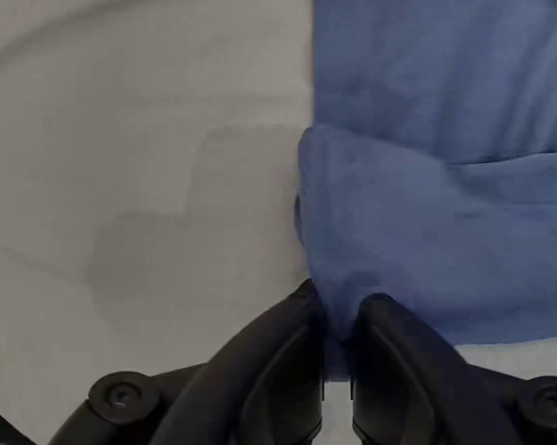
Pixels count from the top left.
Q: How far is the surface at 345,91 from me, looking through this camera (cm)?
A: Roughly 12.5 centimeters.
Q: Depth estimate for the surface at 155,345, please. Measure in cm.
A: Roughly 12.3 centimeters.
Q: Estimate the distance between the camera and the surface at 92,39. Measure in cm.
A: Roughly 13.4 centimeters.
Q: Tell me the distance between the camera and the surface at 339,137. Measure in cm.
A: Roughly 12.4 centimeters.
